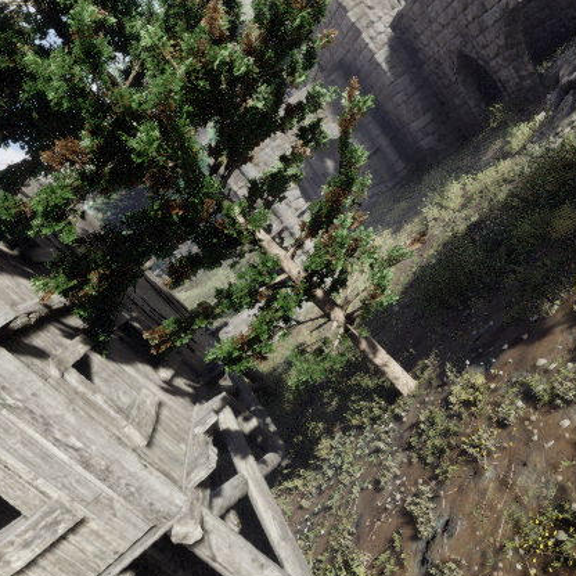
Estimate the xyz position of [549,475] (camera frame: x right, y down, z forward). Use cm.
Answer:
(280, 202, 433)

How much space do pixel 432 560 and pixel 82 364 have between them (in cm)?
513

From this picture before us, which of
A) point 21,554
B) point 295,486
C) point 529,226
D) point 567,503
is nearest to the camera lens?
point 567,503

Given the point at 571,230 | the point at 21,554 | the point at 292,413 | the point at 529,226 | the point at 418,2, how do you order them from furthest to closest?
the point at 418,2 → the point at 292,413 → the point at 529,226 → the point at 571,230 → the point at 21,554

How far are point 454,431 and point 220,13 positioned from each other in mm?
5831

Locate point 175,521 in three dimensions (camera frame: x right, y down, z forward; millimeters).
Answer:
(-1195, 2553, 4939)

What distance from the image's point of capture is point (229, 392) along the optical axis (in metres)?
10.9

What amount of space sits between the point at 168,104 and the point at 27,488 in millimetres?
4071

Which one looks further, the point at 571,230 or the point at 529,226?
the point at 529,226

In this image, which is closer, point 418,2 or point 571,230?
point 571,230

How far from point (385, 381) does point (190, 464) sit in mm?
5045

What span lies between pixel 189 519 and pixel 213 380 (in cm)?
439

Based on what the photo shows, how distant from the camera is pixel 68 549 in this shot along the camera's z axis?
4940mm

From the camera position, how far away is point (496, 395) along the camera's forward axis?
19.0ft

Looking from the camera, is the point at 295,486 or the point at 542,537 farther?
the point at 295,486

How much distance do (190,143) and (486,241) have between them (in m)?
7.39

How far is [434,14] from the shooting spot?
14.4 meters

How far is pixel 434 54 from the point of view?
15.7 metres

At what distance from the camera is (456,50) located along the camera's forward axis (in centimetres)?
1452

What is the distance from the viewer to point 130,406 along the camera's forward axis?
6312mm

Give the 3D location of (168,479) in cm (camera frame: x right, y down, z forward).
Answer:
(-133, 220, 519)

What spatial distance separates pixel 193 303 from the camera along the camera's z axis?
1127 inches

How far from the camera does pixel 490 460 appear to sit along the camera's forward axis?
5160mm
